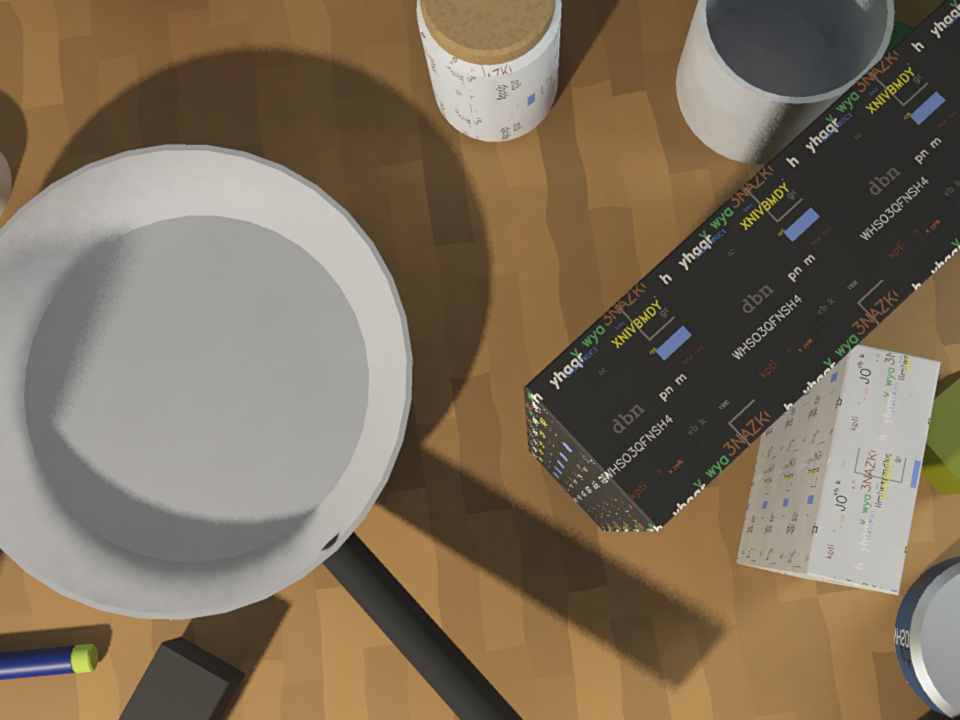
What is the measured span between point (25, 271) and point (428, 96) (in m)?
0.23

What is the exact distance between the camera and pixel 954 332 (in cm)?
66.1

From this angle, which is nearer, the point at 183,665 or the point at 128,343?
the point at 183,665

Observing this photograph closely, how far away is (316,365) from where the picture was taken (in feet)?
2.20

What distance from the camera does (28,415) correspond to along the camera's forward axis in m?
0.67

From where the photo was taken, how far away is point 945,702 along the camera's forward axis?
0.60 m

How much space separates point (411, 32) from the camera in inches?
27.42

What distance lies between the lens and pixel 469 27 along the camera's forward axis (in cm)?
56.5

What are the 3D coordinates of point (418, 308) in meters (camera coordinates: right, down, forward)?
(-0.033, -0.028, 0.675)

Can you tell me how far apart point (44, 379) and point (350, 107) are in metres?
0.22

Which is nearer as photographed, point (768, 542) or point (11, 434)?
point (768, 542)

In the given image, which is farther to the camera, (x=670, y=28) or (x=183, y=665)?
(x=670, y=28)

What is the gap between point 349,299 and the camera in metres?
0.67

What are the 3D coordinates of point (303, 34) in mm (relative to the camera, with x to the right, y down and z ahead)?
(-98, -181, 699)

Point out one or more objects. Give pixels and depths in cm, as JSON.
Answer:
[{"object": "box", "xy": [761, 294], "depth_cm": 37.1}]

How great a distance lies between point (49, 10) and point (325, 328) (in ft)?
0.80

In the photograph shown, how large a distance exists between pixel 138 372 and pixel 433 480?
16.8 centimetres

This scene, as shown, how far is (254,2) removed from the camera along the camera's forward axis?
0.70 m
